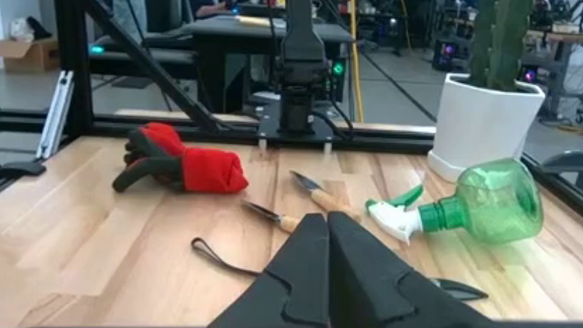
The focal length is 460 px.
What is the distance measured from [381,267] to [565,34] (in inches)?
221.28

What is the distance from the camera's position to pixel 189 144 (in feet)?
2.45

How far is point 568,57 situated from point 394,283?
5.75 meters

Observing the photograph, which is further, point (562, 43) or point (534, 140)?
point (562, 43)

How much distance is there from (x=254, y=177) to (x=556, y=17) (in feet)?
18.63

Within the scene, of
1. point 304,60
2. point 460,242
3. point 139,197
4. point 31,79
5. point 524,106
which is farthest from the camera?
point 31,79

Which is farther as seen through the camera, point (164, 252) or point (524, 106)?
point (524, 106)

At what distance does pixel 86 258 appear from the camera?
42.3 cm

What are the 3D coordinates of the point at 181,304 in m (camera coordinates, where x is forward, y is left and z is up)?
(0.372, 0.090, -0.114)

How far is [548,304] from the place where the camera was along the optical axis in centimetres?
40.6

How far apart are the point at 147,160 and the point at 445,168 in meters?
0.41

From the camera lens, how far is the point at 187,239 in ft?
1.53

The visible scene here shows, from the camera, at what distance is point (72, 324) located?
1.118 feet

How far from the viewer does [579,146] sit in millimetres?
3902

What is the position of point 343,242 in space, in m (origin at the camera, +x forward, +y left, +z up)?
(0.087, -0.010, -0.015)

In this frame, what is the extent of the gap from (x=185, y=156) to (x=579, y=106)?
5.08 metres

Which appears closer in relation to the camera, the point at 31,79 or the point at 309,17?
the point at 309,17

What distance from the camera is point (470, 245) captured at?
496 millimetres

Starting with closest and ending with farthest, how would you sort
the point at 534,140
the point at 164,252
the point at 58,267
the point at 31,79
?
1. the point at 58,267
2. the point at 164,252
3. the point at 534,140
4. the point at 31,79

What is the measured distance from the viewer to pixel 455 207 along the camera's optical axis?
1.610ft

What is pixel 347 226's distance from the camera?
0.318ft

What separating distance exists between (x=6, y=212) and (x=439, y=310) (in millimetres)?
547

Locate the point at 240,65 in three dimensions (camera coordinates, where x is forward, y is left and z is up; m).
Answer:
(1.338, 0.151, 0.289)
